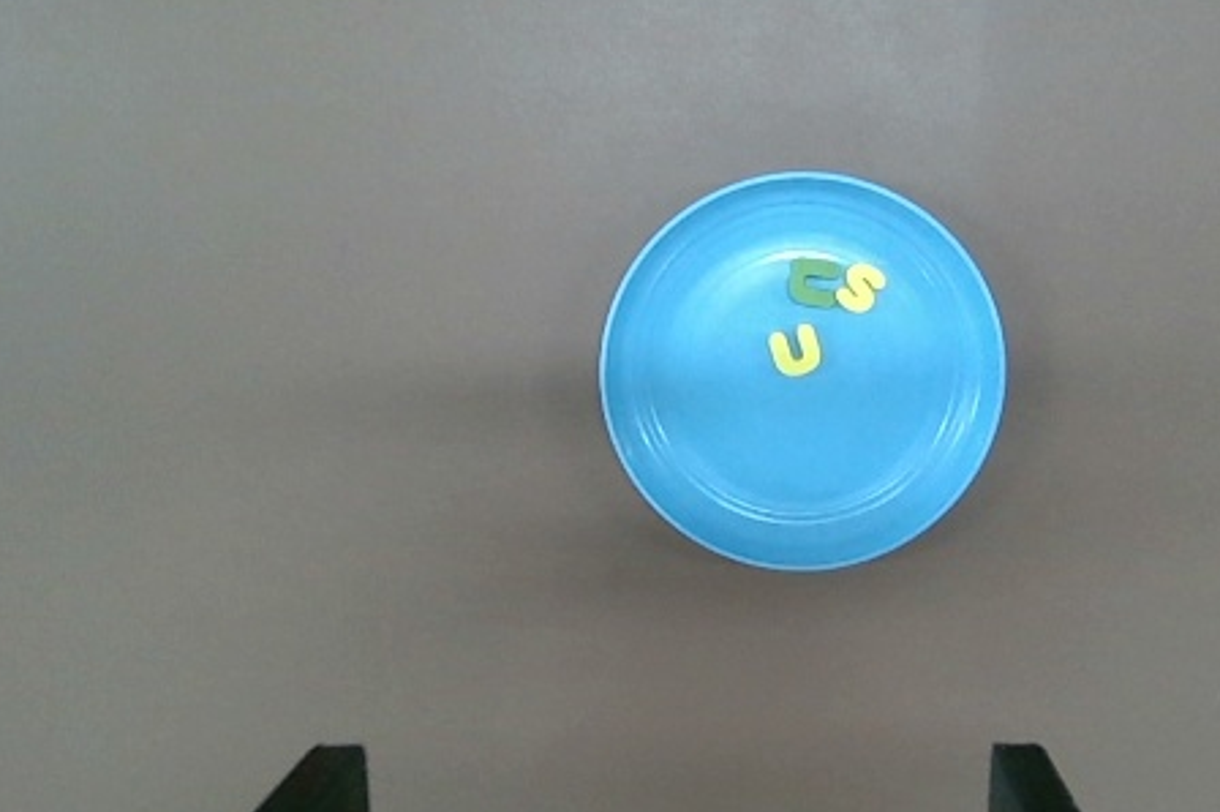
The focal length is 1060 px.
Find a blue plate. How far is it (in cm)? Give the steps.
Location: (804, 355)
Edge pixels: (662, 230), (943, 512)
Size in pixels = √((943 − 662)² + (512 − 230)²) = 398 px
Real size ≈ 19.7 cm
Distance from the camera = focal length × real size ÷ size in pixels = 1060 × 19.7 ÷ 398 = 52.5 cm
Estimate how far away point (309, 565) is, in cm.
55.2
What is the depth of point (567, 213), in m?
0.522
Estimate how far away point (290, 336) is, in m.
0.532
